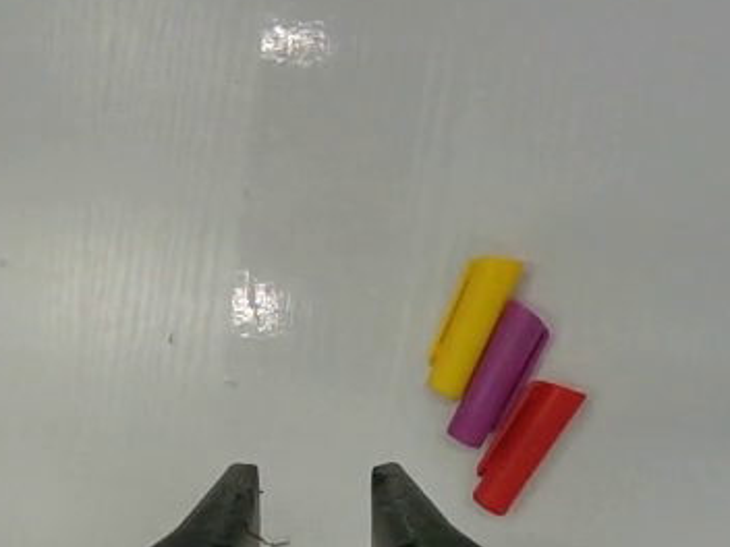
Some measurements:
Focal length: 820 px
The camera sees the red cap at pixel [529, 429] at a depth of 22 cm.
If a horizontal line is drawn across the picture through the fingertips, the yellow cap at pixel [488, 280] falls above it.
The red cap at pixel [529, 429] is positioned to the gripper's right.
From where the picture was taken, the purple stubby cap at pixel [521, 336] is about 22 cm away.
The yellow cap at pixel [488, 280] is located 10 cm from the end effector's fingertips.
